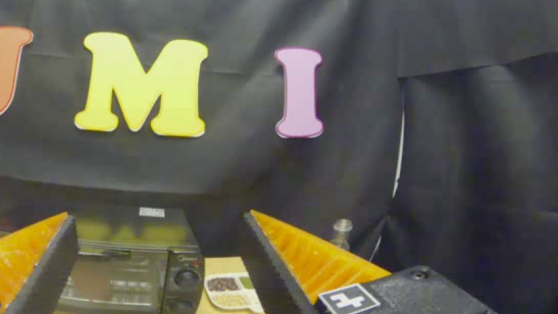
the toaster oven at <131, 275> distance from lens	443 mm
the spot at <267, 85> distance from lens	944 mm
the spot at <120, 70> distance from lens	771 mm
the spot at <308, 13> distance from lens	1002 mm
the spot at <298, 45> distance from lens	985 mm
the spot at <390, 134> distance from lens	1152 mm
